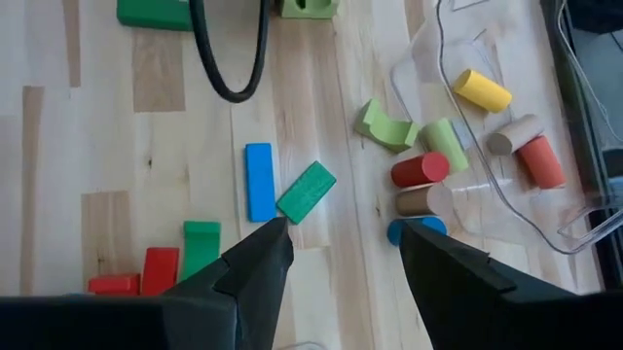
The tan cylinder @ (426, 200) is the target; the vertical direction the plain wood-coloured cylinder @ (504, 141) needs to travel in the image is down.
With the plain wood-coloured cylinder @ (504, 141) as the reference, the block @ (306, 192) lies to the left in the picture.
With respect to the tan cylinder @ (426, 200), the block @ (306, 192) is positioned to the left in the frame.
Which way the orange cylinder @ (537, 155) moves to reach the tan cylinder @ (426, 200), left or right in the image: left.
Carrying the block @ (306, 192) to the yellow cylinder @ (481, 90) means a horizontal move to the right in the frame.
